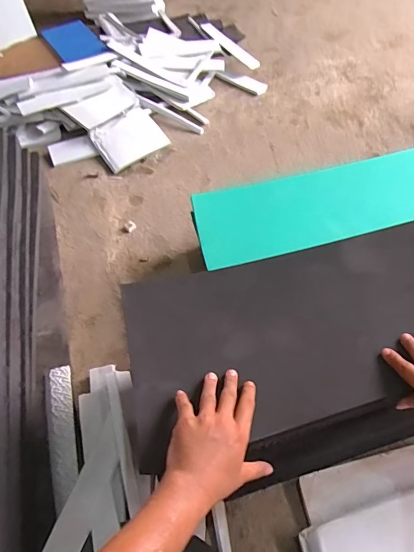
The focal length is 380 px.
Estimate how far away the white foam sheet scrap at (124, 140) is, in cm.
116.3
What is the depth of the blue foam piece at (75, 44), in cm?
127.2
